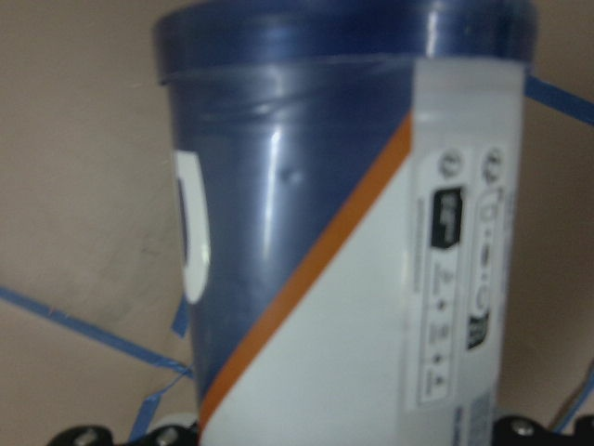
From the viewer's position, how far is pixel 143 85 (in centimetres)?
24.0

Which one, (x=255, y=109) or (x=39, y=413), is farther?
(x=39, y=413)

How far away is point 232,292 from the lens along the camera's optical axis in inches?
4.33

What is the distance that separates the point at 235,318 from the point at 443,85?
75 mm

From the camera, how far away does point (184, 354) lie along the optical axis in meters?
0.278

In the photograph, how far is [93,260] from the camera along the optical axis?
26.8 cm

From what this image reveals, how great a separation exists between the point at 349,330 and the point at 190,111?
2.80 inches

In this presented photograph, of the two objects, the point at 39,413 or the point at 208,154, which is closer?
the point at 208,154

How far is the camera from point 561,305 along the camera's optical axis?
0.815ft

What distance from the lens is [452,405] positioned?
11.7 centimetres

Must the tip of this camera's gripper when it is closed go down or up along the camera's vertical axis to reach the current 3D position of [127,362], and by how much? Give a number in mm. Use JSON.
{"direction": "down", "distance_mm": 33}

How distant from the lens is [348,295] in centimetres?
10.2

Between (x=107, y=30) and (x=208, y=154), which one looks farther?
(x=107, y=30)

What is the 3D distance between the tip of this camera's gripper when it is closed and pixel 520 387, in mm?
166

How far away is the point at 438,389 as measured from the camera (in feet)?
0.375

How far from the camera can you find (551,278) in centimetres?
24.5

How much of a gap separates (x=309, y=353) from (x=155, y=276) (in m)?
0.188

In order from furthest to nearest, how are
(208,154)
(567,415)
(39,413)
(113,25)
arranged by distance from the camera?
(39,413)
(567,415)
(113,25)
(208,154)

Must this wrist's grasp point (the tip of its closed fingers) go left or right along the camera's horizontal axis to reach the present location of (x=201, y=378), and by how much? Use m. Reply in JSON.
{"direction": "left", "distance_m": 0.040}

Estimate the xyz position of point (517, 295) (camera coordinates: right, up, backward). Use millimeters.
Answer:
(127, -41, -249)

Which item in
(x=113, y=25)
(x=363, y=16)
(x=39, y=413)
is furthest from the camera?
(x=39, y=413)

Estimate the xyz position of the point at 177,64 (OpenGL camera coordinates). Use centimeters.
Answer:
(-3.4, 4.5, -12.1)

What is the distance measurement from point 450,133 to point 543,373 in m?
0.222

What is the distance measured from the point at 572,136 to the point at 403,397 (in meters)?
0.190

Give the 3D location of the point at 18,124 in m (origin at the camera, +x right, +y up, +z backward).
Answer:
(-0.164, 0.058, -0.251)

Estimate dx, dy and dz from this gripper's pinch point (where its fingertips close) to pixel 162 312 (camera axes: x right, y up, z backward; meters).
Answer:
(-0.098, 0.002, -0.112)

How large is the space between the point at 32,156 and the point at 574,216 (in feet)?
1.027
